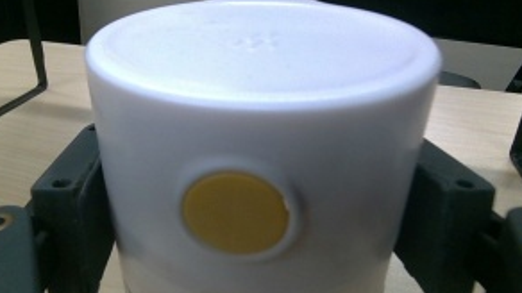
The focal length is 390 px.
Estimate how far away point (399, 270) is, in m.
0.21
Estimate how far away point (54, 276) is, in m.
0.07
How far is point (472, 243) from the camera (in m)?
0.07
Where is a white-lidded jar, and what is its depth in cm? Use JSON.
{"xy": [261, 147], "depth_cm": 5.3}
